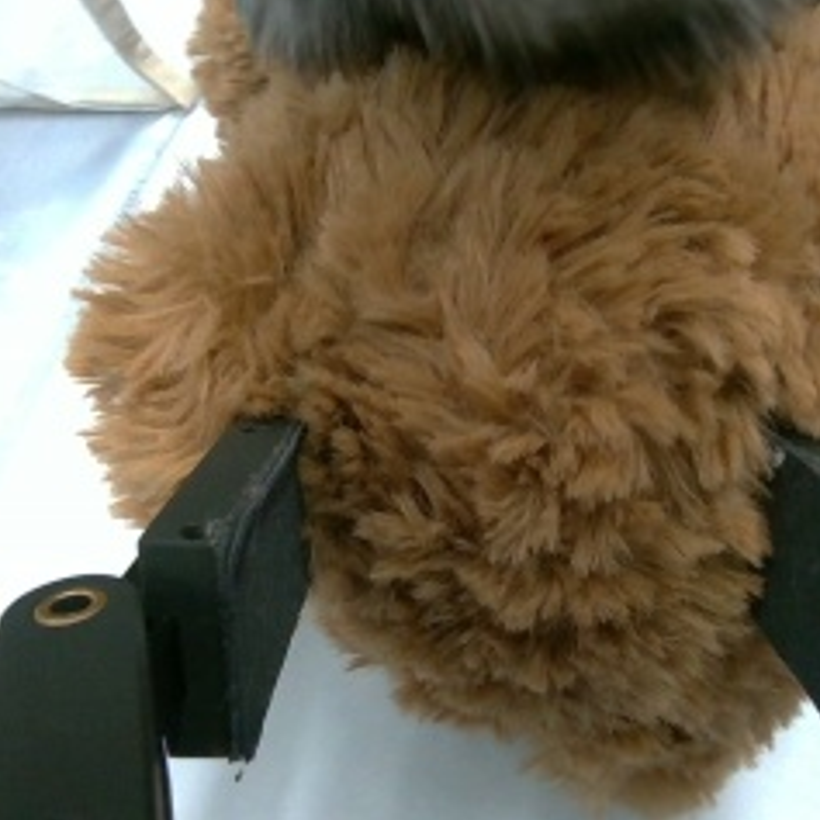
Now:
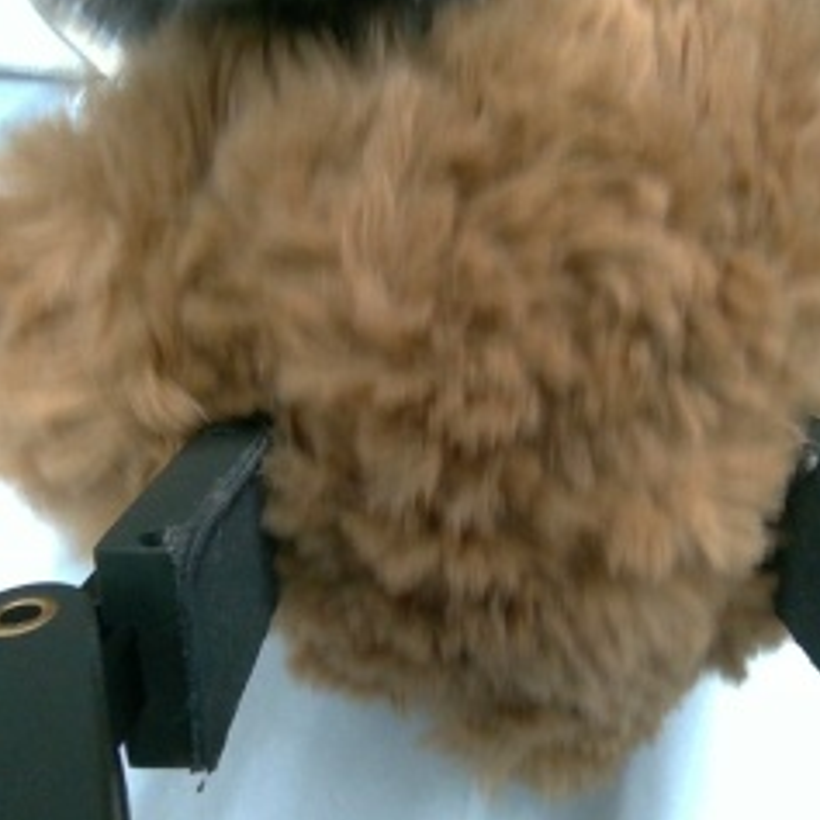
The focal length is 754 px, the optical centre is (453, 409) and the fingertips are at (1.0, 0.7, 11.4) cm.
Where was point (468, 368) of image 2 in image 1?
[574, 421]
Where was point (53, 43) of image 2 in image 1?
[132, 79]
